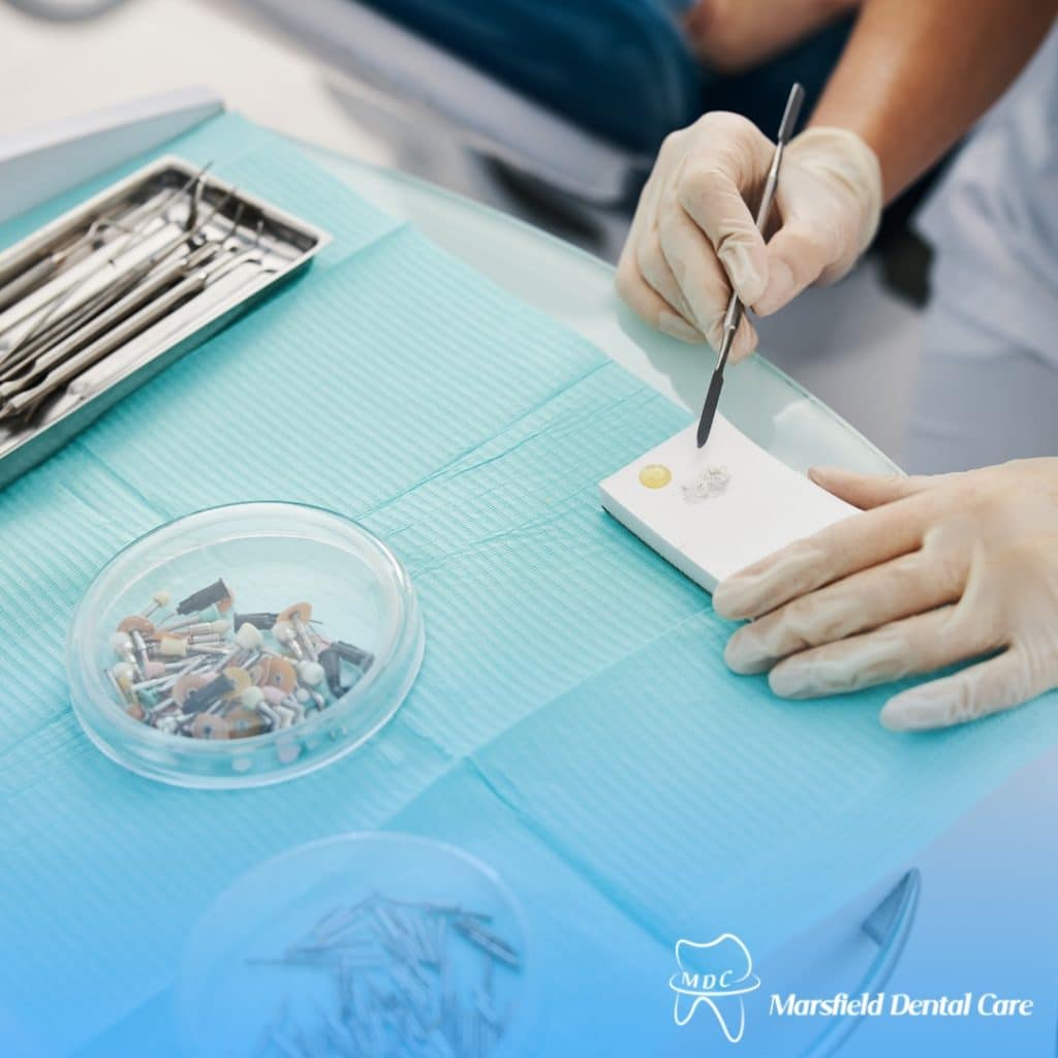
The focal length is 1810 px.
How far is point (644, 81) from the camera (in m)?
0.857
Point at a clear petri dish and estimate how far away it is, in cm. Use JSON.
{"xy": [260, 591], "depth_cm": 57.1}
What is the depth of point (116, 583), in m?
0.570
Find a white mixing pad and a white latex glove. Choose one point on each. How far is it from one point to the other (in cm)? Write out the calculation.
White mixing pad: at (717, 501), depth ≈ 57.6 cm
White latex glove: at (724, 231), depth ≈ 62.2 cm
Difference across the image ≈ 9.4 cm
Depth difference = 62.2 − 57.6 = 4.6 cm
Straight-line distance = √(difference across the image² + depth difference²) = √(9.4² + 4.6²) = 10.5 cm
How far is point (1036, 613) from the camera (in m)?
0.540
